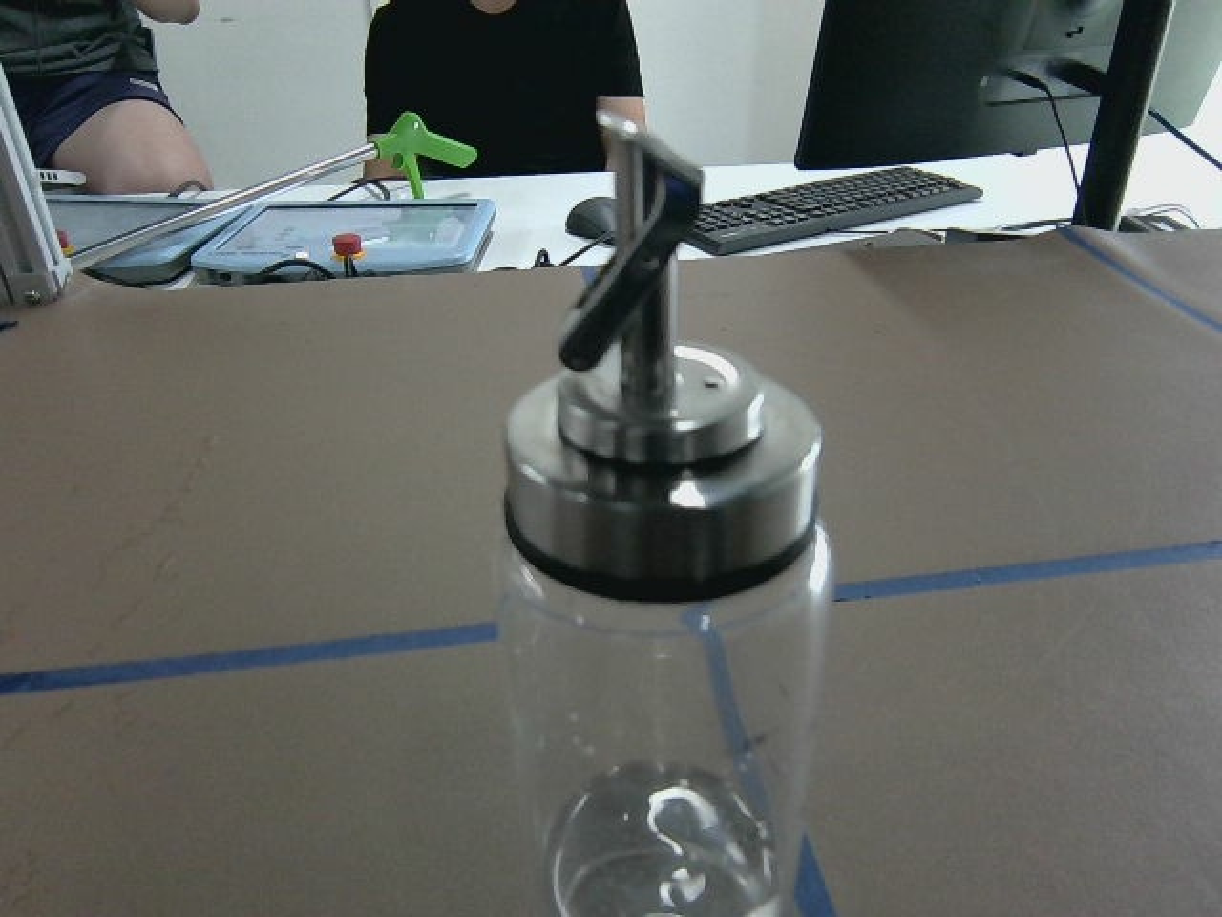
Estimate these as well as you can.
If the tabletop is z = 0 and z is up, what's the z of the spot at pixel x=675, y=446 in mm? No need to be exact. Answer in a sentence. Relative to the tabletop, the height of the spot at pixel x=675, y=446 is 172mm.
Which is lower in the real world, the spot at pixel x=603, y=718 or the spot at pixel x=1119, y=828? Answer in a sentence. Of the spot at pixel x=603, y=718 and the spot at pixel x=1119, y=828, the spot at pixel x=1119, y=828 is lower.
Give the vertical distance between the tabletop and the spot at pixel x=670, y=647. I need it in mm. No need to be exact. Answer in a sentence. Measured up from the tabletop, the spot at pixel x=670, y=647 is at 142mm.
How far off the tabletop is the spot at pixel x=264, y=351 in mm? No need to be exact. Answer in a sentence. Measured up from the tabletop, the spot at pixel x=264, y=351 is at 0mm.
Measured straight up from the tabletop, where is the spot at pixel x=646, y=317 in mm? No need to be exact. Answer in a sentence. Relative to the tabletop, the height of the spot at pixel x=646, y=317 is 185mm.
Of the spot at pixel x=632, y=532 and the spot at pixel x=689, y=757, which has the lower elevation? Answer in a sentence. Of the spot at pixel x=632, y=532 and the spot at pixel x=689, y=757, the spot at pixel x=689, y=757 is lower.
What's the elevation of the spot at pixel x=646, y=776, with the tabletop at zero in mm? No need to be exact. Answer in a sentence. The spot at pixel x=646, y=776 is 114mm above the tabletop.
